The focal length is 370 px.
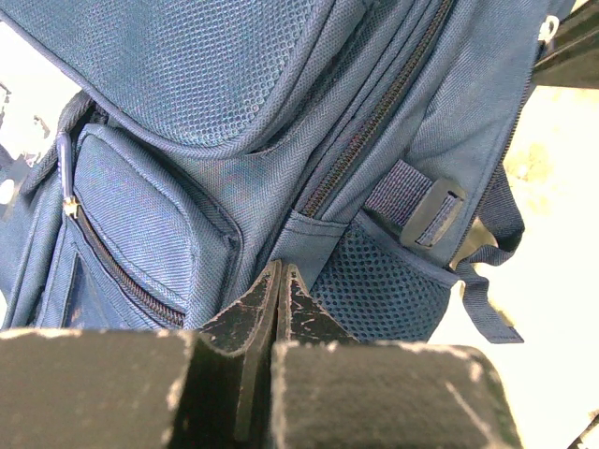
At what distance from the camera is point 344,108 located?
130 mm

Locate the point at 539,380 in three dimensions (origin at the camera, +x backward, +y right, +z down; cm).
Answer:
(-25.6, 17.0, 10.8)

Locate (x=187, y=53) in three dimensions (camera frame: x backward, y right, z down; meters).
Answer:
(-0.128, -0.039, -0.061)

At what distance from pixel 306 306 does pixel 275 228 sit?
51 mm

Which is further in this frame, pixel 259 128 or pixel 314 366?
pixel 259 128

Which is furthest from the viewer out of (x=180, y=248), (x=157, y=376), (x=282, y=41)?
(x=180, y=248)

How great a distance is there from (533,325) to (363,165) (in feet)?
0.658

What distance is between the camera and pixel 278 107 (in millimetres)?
117

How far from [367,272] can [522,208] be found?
0.517 ft

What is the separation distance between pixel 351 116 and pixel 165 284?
0.316 feet

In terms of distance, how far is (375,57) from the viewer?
12.9cm

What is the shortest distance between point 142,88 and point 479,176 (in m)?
0.153

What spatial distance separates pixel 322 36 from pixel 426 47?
0.172 feet

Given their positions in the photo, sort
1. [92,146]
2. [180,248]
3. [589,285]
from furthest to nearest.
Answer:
[589,285]
[92,146]
[180,248]

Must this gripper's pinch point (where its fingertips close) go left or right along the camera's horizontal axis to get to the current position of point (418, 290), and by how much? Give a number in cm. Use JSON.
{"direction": "right", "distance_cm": 6.2}

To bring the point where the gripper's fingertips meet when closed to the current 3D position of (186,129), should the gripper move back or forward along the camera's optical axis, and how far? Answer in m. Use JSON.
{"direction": "back", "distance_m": 0.024}

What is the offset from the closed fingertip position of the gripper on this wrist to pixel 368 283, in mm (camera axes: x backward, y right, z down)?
(-16, 37, 8)

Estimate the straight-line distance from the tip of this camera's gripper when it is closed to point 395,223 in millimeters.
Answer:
56

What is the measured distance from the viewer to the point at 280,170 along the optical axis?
0.132 meters

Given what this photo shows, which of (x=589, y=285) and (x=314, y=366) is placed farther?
(x=589, y=285)

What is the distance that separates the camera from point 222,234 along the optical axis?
0.140m

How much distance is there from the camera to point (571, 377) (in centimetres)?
25.0

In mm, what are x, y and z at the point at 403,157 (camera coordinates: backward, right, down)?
(-165, 48, -31)

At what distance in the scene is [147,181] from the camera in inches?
5.71

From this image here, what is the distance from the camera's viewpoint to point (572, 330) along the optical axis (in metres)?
0.249

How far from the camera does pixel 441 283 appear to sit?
0.173 m

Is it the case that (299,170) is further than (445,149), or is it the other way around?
(445,149)
